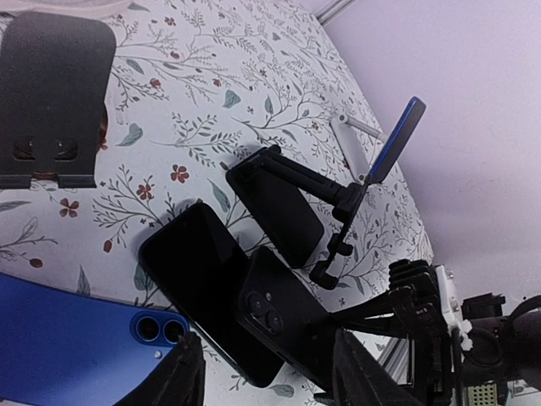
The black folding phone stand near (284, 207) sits 0.284 m from the camera.
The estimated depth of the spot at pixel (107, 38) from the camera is 0.123 m.
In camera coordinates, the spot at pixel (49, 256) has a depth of 0.137 m.
